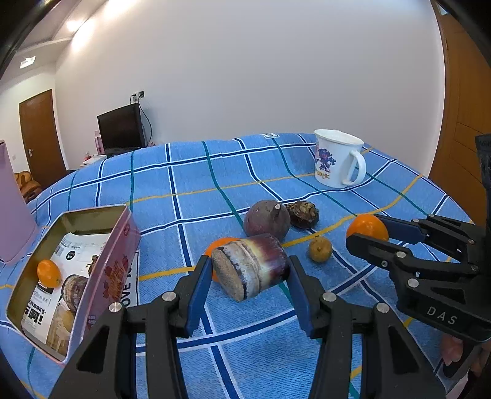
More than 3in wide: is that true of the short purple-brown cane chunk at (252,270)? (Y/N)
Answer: N.
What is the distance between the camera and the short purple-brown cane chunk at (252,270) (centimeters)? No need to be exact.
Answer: 10cm.
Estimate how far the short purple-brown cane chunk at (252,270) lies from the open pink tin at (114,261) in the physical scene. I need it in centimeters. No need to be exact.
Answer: 15cm.
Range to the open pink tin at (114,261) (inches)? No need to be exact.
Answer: 6in.
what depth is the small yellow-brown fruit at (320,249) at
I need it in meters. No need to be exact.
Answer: 0.18m.
